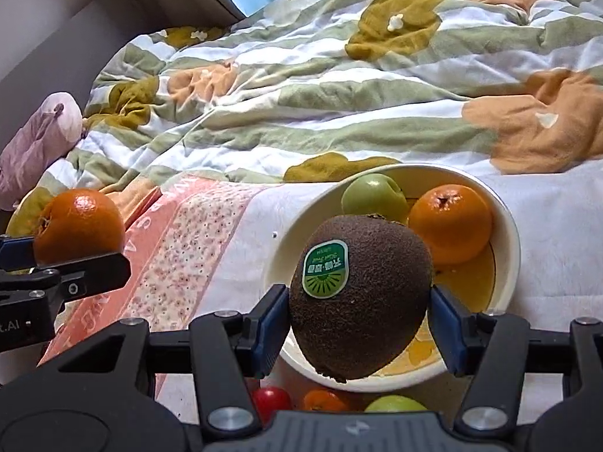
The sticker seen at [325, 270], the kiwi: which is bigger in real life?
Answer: The kiwi
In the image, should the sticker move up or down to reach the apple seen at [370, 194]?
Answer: Up
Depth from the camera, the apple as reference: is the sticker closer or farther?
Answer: Closer
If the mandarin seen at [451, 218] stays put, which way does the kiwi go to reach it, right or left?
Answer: Right
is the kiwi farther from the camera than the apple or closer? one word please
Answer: Closer
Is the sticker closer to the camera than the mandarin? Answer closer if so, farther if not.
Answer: Closer
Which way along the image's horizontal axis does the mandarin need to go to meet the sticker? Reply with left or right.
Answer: Left
